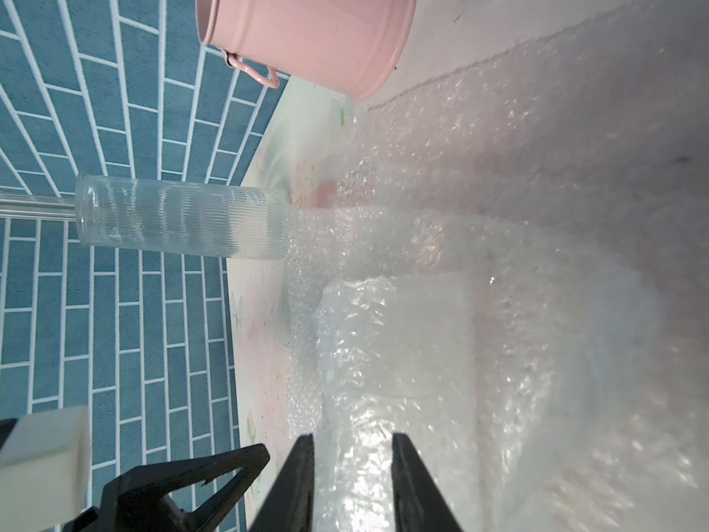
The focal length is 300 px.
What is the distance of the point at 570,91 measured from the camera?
12.7 centimetres

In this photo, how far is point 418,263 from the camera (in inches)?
7.62

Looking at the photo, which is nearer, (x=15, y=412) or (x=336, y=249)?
(x=336, y=249)

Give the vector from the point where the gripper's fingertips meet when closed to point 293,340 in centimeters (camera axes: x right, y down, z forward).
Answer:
(-7.3, 3.4, 27.4)

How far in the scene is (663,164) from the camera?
0.344ft

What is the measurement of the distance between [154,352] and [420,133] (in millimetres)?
674

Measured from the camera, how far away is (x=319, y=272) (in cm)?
30.8

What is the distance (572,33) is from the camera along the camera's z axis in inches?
5.02

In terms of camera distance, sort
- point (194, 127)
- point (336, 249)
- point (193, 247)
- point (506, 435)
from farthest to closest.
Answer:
point (194, 127) > point (193, 247) > point (336, 249) > point (506, 435)

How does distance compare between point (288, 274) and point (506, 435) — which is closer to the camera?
point (506, 435)

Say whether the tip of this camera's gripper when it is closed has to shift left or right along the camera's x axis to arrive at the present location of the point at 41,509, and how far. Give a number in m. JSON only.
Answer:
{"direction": "left", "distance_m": 0.103}

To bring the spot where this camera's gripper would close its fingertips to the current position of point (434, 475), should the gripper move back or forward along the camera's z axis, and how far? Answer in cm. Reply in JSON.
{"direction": "forward", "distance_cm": 7.0}

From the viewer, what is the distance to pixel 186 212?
316mm

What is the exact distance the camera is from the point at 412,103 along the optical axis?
0.655ft

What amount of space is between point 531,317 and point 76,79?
53.3 cm

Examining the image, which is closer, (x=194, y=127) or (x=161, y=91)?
(x=161, y=91)

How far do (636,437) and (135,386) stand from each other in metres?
0.739

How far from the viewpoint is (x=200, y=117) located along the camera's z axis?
452 millimetres

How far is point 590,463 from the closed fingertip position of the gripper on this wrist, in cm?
10.0

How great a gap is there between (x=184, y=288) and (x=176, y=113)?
0.375m

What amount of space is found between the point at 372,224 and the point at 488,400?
0.443 feet

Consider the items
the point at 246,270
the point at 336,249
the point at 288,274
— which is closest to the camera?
the point at 336,249

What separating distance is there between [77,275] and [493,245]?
2.469ft

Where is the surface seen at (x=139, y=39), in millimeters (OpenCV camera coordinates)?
(-242, -236, 333)

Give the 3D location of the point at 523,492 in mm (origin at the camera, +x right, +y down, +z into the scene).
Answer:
(77, 97, 137)

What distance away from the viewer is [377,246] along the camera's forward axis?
0.228 m

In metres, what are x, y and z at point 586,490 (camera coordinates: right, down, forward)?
(0.091, 0.083, 0.118)
